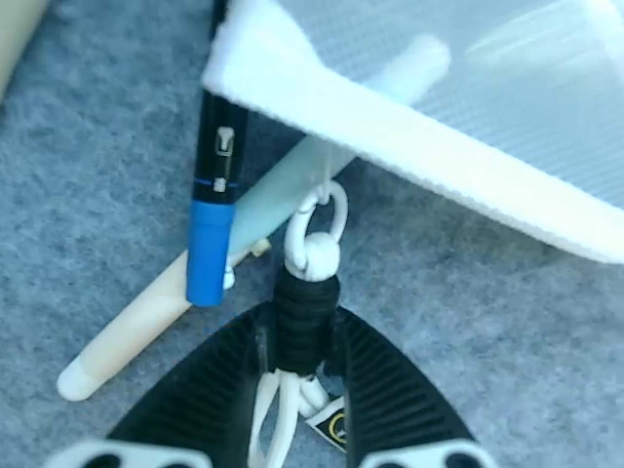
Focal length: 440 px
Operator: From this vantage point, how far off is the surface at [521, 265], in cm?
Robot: It's about 12.6 cm away.
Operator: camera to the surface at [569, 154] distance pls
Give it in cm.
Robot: Roughly 11.6 cm.
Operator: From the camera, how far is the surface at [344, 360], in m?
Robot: 0.106 m, roughly.
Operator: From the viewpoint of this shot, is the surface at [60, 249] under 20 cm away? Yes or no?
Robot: Yes
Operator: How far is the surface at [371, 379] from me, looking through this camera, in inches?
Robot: 3.8 in or so.
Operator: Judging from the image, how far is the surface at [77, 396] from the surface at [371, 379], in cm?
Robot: Straight line: 9.9 cm.
